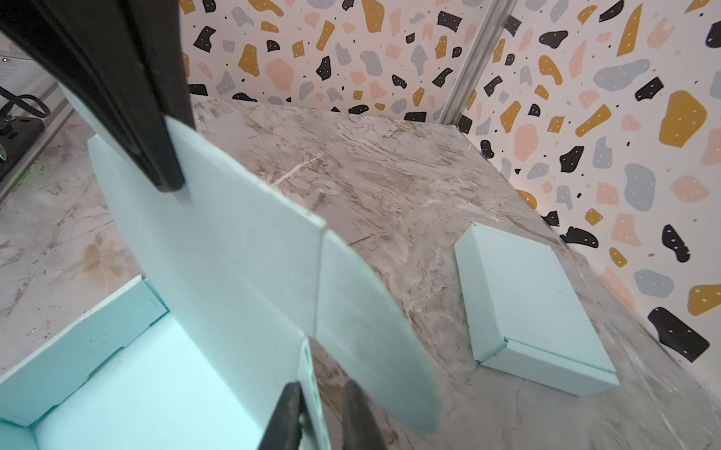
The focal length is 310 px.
- point column 387, row 208 or point column 126, row 258 nearer to camera
- point column 126, row 258
- How far off is point column 270, row 36 from whoever took this picture in cm?
- 56.7 cm
- distance camera point column 507, row 349
(Unit: cm)
- 28.4 cm
- Length of the straight line joining point column 248, row 239 and point column 387, row 208 in cm?
- 37.5 cm
- Is point column 248, row 239 nearer the camera than point column 589, row 158 is? Yes or no?
- yes
- Depth to point column 557, row 164, please. (Unit: cm)
- 56.4 cm
